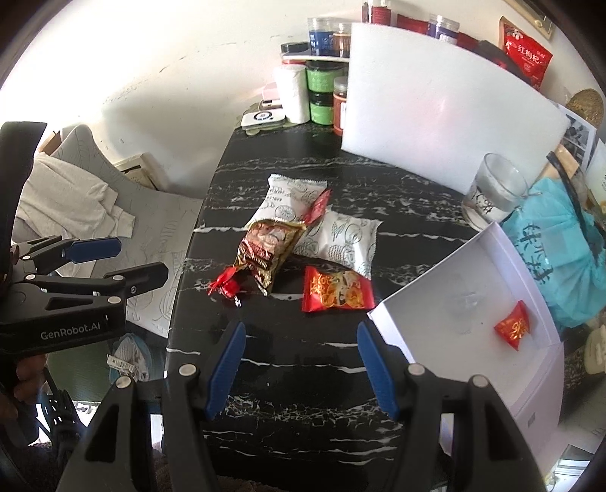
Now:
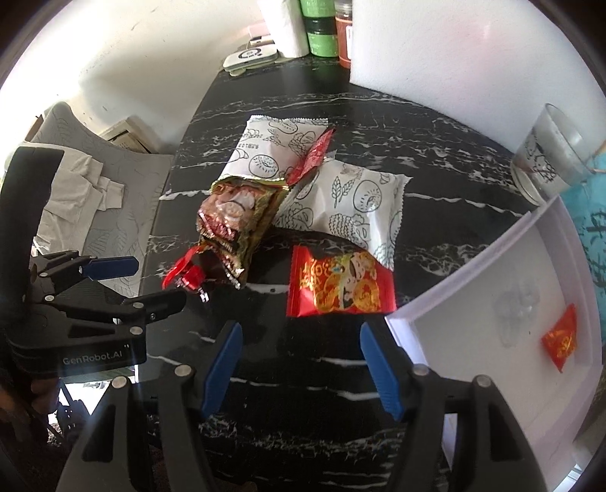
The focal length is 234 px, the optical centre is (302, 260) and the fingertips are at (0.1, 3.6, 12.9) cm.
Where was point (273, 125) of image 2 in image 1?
[291, 185]
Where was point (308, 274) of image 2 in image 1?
[316, 283]
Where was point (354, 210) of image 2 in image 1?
[345, 242]
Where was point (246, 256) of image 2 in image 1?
[274, 272]
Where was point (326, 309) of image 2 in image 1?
[328, 305]
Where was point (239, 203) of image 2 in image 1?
[275, 236]
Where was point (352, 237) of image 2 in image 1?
[343, 261]
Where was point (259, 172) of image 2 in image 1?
[282, 217]
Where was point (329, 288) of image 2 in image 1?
[330, 292]
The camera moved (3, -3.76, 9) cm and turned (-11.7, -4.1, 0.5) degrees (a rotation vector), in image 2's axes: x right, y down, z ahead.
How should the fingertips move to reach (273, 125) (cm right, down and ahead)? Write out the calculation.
Match in image 1: (291, 185)
Lens distortion: too large to triangulate
Depth by eye ≈ 18.2 cm
Right of the camera ≈ -2.6 cm
Down from the camera ≈ -12.0 cm
Offset = (right, down, depth) - fingertips = (-2.6, -12.0, 18.2) - (0.1, 3.6, 12.9) = (-2.7, -15.6, 5.3) cm
If I closed now, would that point be between the fingertips? no
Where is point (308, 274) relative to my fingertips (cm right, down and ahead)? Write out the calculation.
Match in image 1: (316, 283)
Lens distortion: small
Corrected for the turn = (316, 283) rotated by (11.7, 4.1, -0.5) degrees = (333, 235)
Shift in y = 235 - 274 = -39 px
Pixels from centre = 235 - 260 = -25 px
Depth = (focal length · move down - pixels from centre · move ahead) / shift = (234 · (-3.76) - (-25) · 9) / (-39) = (-879.84 - (-225)) / (-39) = -654.84 / (-39) = 16.8 cm
Right of the camera = (x - centre x) · depth / focal length = (308 - 302) · 16.8 / 234 = 0.4 cm
Down from the camera = (y - centre y) · depth / focal length = (274 - 260) · 16.8 / 234 = 1.0 cm
Offset = (right, down, depth) - fingertips = (0.4, 1.0, 16.8) - (0.1, 3.6, 12.9) = (0.3, -2.6, 3.9) cm
If I closed now, would that point be between the fingertips? no
